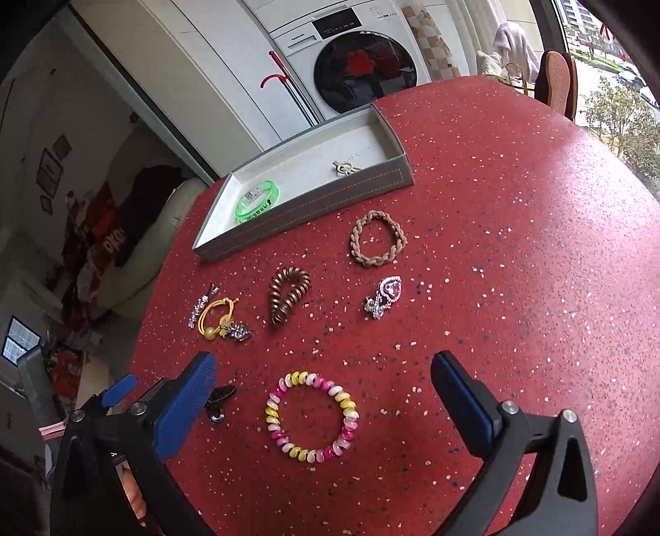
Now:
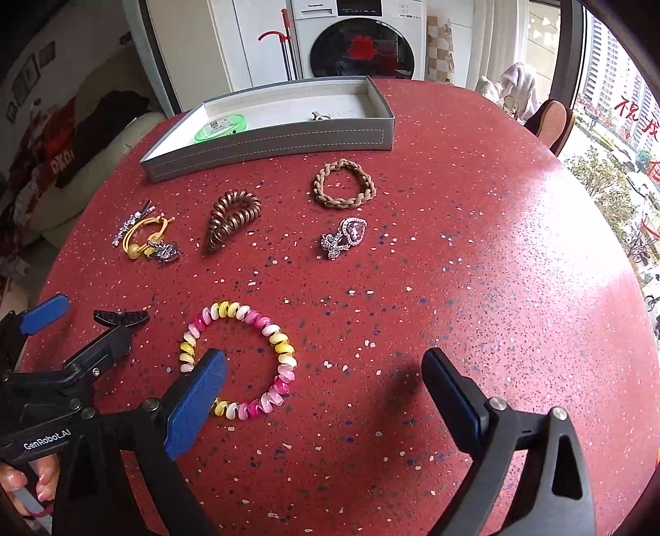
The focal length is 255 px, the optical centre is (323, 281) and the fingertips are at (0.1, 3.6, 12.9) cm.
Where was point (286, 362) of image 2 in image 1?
[349, 415]
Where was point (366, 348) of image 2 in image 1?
[414, 394]
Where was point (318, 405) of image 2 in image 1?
[378, 445]
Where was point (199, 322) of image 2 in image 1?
[277, 390]
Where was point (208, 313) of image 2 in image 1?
[283, 382]
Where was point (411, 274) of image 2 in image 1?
[448, 318]
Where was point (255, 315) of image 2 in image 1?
[321, 380]
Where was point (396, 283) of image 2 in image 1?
[435, 330]
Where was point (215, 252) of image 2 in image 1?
[281, 327]
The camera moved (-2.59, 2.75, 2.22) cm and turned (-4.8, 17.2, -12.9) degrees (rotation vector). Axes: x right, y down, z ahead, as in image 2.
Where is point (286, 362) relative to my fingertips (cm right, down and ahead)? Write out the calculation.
In image 1: (349, 415)
Lens distortion: large, but it has little effect on this depth
Corrected for the turn = (349, 415) rotated by (4.8, -17.2, 12.9) degrees = (244, 386)
Shift in x = 244 - 286 = -42 px
Pixels from centre = 244 - 323 = -79 px
Depth = (focal length * move right - pixels from centre * move ahead) / shift = (255 * (-2.59) - (-79) * 2.22) / (-42) = (-660.45 - (-175.38)) / (-42) = -485.07 / (-42) = 11.5 cm
Right of the camera ~ -1.7 cm
Down from the camera ~ 3.8 cm
From the fingertips = (right, down, depth) - fingertips = (-1.7, 3.8, 11.5) - (0.1, 3.6, 12.9) = (-1.8, 0.2, -1.4) cm
Between the fingers? yes
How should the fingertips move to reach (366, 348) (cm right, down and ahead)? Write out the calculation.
In image 1: (414, 394)
Lens distortion: too large to triangulate
Depth by eye ~ 12.8 cm
Right of the camera ~ 2.3 cm
Down from the camera ~ 3.5 cm
From the fingertips = (right, down, depth) - fingertips = (2.3, 3.5, 12.8) - (0.1, 3.6, 12.9) = (2.2, -0.1, -0.1) cm
Between the fingers? maybe
